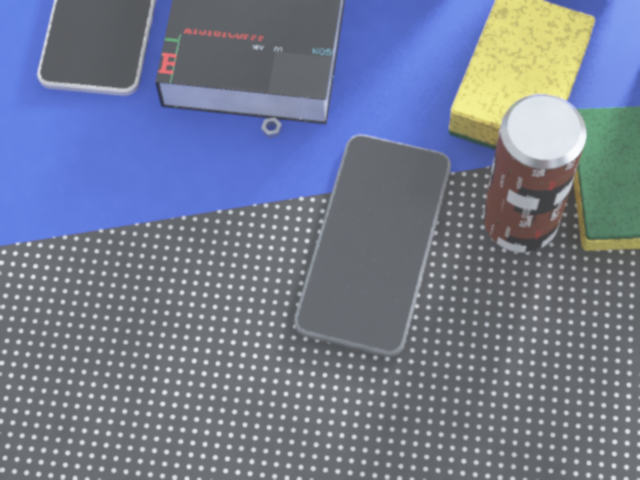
Q: Compute the depth of point [609, 191] in camera coordinates.
A: Looks like 0.974 metres.
Q: Which is further into the scene, the can near [533, 171] or point [76, 41]?
A: My answer is point [76, 41].
Q: What's the distance from my viewpoint to the sponge near [518, 64]?
A: About 1.005 metres from the camera.
Q: how far is the sponge near [518, 64] from the phone near [373, 246] in real life
A: 0.169 metres or so.
Q: Say the depth of the phone near [373, 246].
A: It's 0.977 metres away.
